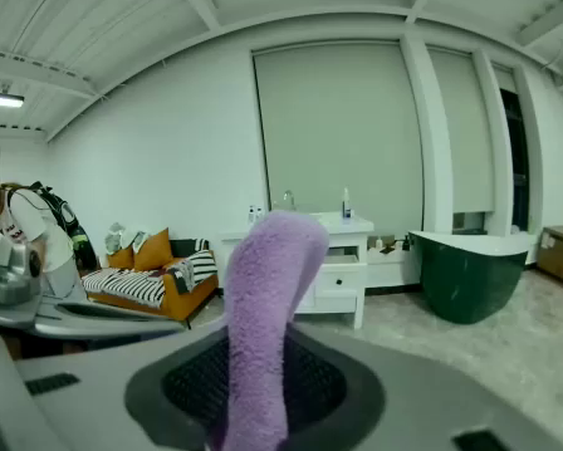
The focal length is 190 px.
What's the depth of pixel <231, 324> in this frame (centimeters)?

around 8.5 centimeters

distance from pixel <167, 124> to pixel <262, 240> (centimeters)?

around 221.1 centimeters

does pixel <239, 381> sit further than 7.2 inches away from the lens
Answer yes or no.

no

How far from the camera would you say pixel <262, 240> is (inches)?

around 3.7 inches

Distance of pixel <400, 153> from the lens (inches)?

around 64.6 inches

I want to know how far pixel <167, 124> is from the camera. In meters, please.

around 1.643 meters

